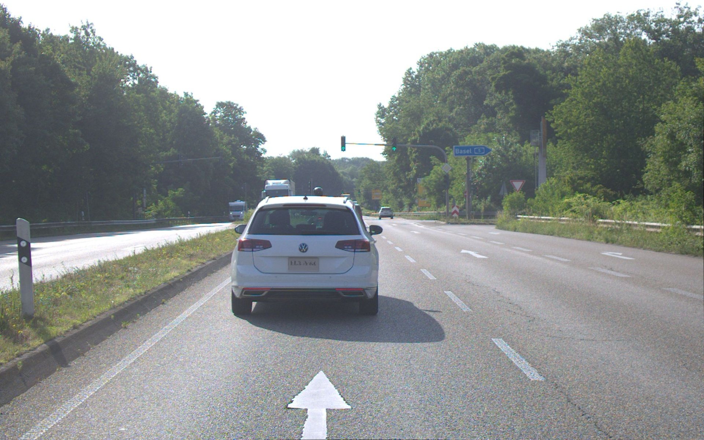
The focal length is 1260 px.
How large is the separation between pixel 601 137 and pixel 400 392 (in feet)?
222

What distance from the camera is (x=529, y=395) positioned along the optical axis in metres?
9.51

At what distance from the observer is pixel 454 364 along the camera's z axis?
1123 cm

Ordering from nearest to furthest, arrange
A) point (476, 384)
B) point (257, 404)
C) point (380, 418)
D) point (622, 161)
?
1. point (380, 418)
2. point (257, 404)
3. point (476, 384)
4. point (622, 161)

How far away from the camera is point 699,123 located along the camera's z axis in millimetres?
37123

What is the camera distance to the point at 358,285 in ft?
45.3

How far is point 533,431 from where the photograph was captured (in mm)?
8173

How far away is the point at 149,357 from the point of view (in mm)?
11544

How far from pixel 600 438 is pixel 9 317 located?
676 cm

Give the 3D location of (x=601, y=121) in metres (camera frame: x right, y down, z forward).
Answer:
(15.00, -5.59, 74.92)

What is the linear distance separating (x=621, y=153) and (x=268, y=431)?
67.0 metres

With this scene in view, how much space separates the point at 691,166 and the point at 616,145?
110 feet

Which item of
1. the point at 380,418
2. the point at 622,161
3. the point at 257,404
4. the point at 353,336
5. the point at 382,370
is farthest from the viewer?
the point at 622,161

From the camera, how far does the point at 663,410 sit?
8935mm

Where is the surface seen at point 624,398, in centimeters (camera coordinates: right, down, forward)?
(208, 137, 952)

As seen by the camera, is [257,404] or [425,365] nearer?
[257,404]

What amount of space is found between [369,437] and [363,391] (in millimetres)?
1738

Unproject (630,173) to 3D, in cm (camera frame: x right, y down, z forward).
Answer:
(1630, -244, 7307)

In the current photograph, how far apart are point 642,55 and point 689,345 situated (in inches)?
2563

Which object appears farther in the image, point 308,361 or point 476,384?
point 308,361

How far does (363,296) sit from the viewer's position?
1385 cm

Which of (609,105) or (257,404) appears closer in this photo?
(257,404)

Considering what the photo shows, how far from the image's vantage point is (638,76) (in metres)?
75.0
